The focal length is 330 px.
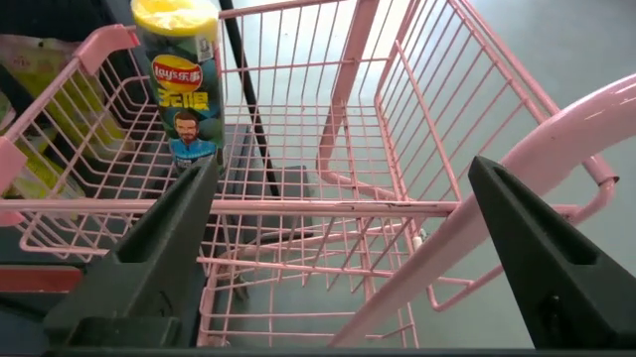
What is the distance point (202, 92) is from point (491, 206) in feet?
0.83

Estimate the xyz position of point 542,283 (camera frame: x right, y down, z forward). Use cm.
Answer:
(5.5, 2.6, 8.0)

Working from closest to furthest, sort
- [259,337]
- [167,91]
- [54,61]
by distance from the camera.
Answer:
1. [167,91]
2. [54,61]
3. [259,337]

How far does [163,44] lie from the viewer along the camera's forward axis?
24.3 cm

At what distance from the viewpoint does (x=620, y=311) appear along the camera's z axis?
6.3cm

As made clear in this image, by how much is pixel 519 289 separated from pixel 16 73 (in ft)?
1.96

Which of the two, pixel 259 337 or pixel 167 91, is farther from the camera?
pixel 259 337

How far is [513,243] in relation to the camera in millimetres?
92

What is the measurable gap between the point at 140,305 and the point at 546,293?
93 millimetres

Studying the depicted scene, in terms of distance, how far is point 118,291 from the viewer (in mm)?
68

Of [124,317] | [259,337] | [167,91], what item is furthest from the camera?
[259,337]

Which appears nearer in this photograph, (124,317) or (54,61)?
(124,317)

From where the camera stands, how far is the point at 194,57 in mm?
254

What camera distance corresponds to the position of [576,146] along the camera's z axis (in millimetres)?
121

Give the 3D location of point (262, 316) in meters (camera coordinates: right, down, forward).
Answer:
(-0.124, 0.316, 0.741)

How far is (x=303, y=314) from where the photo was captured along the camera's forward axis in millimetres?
739

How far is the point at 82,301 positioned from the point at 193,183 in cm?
4.5

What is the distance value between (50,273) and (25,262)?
0.03m

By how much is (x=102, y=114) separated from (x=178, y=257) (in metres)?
0.38

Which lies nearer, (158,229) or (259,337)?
(158,229)

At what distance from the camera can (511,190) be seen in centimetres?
9.9

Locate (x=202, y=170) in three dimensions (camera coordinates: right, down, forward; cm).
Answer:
(-3.9, -0.3, 11.0)

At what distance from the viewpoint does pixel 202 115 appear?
0.30 m
